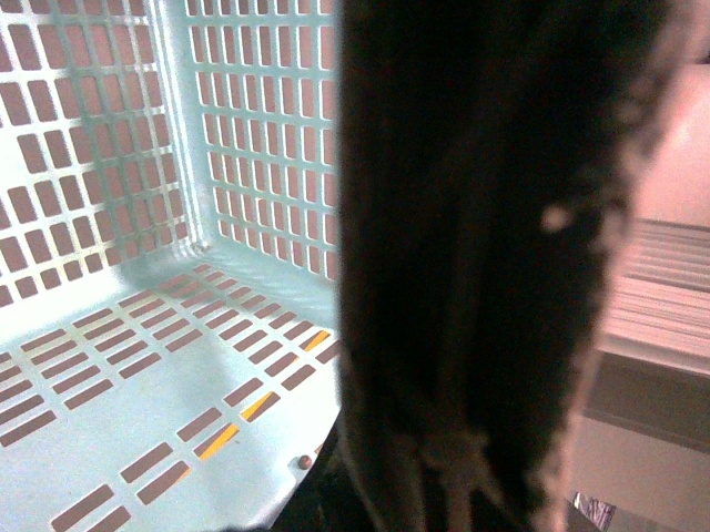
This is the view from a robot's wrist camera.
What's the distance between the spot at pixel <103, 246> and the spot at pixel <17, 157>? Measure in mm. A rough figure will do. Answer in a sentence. The direct distance between the spot at pixel <103, 246> and the spot at pixel <17, 157> works out to 73 millimetres.
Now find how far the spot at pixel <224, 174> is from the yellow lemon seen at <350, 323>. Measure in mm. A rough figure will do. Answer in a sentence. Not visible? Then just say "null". null
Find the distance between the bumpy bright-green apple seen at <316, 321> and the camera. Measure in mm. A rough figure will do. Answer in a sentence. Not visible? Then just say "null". null
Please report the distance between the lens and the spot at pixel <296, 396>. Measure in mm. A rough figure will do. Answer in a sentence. From the viewpoint of this photo, the spot at pixel <296, 396> is 235 millimetres away.
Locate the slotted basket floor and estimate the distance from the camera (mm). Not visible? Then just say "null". <112, 388>, 242 millimetres
